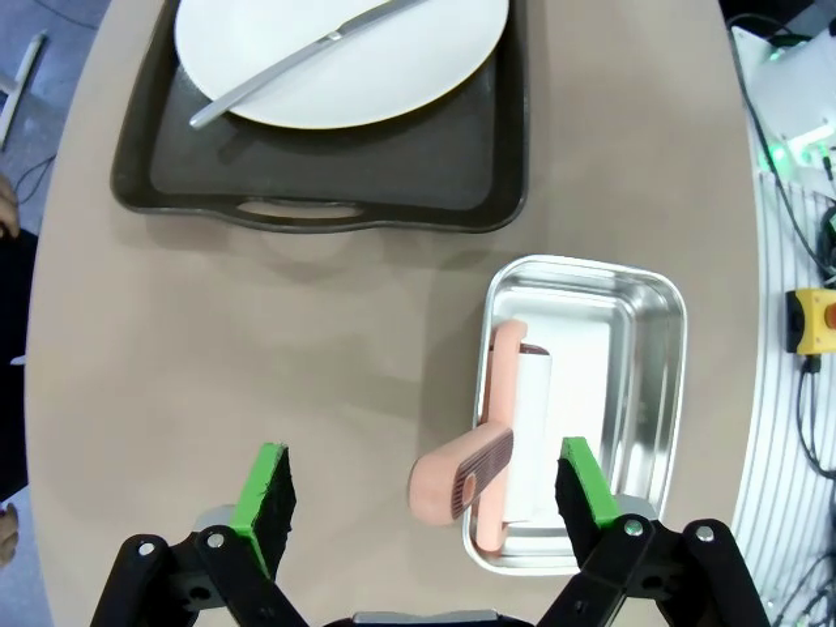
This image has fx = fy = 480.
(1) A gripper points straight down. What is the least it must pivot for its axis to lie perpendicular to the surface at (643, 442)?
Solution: 83 deg.
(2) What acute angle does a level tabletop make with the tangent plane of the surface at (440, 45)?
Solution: 8 deg.
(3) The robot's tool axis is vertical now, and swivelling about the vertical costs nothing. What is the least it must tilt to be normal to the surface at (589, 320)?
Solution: 6 deg.
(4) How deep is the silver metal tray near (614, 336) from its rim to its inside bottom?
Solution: 56 mm.
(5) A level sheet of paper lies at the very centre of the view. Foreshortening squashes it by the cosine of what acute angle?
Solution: 4 deg.
